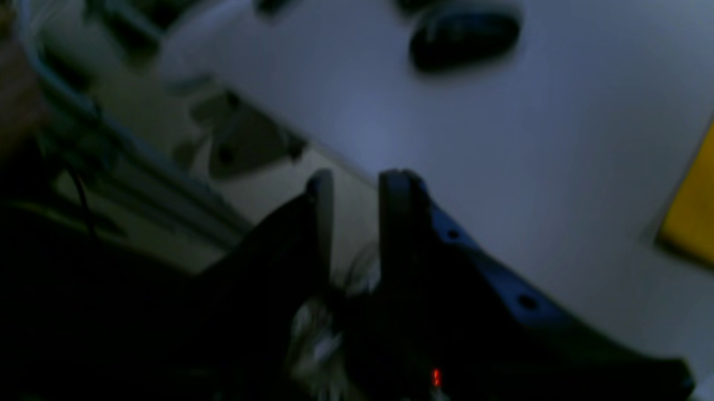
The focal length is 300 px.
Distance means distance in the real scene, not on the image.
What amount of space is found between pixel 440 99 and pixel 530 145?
101 mm

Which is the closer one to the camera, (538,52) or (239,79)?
(538,52)

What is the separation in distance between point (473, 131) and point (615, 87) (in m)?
0.117

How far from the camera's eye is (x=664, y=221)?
0.192m

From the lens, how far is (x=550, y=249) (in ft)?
0.696

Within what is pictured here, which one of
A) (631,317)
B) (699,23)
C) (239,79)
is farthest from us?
(239,79)

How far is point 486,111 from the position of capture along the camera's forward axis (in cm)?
28.6

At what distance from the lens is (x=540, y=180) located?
238 mm

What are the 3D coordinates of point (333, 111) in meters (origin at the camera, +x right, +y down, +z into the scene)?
(-0.035, -0.108, 0.354)

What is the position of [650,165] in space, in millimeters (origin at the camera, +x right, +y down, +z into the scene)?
(205, -27, 213)

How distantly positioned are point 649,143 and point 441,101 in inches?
6.68

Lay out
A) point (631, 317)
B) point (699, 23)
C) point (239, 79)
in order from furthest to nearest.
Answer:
1. point (239, 79)
2. point (699, 23)
3. point (631, 317)

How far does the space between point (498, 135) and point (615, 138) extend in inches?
3.29

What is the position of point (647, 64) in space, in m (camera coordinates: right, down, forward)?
(0.239, -0.117, 0.249)

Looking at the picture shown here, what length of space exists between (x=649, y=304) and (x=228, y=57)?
58.1cm

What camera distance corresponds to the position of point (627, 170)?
21.7 cm

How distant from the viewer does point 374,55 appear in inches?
14.80

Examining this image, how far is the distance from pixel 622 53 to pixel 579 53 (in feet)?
0.108

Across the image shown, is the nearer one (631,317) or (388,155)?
(631,317)

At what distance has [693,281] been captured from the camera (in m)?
0.177

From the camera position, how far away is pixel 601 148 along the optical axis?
0.231 meters

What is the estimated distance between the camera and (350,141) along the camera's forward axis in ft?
1.066

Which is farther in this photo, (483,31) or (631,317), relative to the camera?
(483,31)
